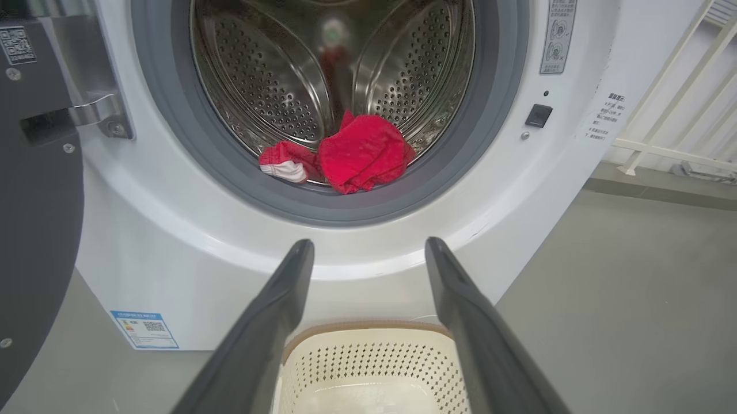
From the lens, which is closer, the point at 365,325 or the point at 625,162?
the point at 365,325

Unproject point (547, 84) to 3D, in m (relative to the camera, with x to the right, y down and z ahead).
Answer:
(0.178, -0.141, 0.274)

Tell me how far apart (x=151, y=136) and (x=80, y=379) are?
457 millimetres

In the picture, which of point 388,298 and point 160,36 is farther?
point 388,298

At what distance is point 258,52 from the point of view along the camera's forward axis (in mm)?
533

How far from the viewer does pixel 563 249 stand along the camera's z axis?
3.145 ft

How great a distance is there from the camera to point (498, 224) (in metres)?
0.36

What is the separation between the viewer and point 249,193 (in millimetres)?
314

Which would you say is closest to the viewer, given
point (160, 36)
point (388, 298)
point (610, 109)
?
point (160, 36)

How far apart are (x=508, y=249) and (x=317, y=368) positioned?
1.178 ft

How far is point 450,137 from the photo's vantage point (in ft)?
1.07

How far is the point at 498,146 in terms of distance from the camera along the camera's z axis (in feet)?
1.02

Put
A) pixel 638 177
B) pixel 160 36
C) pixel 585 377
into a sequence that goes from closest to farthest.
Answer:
pixel 160 36 < pixel 585 377 < pixel 638 177

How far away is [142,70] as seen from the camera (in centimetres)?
22.6

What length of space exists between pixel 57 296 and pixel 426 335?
0.45m

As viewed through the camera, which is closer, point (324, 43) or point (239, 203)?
point (239, 203)

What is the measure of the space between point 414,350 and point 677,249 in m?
1.33

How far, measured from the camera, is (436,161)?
1.105 feet

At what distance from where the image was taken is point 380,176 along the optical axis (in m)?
0.39

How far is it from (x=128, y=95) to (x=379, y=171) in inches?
10.81

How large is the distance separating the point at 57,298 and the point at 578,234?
1339 mm

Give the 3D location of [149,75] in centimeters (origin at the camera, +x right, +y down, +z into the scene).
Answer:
(-18.6, -12.8, 22.9)

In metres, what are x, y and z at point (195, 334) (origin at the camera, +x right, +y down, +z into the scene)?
(-0.278, 0.176, 0.443)
